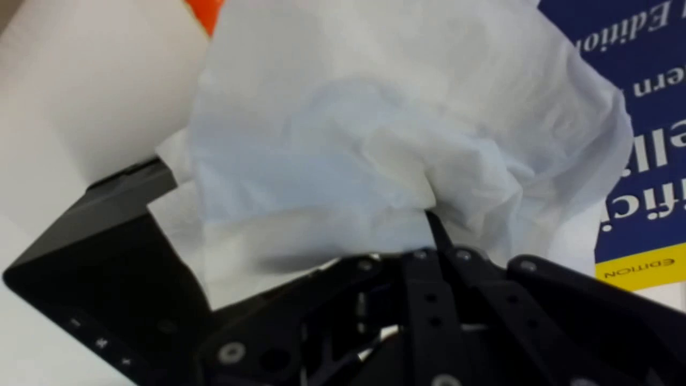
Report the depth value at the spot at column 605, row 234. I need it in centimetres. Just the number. 19.4
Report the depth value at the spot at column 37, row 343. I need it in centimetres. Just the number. 35.3
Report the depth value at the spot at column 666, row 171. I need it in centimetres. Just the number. 17.3
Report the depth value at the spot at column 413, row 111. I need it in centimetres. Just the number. 13.8
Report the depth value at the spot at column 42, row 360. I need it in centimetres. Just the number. 36.9
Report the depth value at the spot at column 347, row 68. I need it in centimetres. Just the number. 13.5
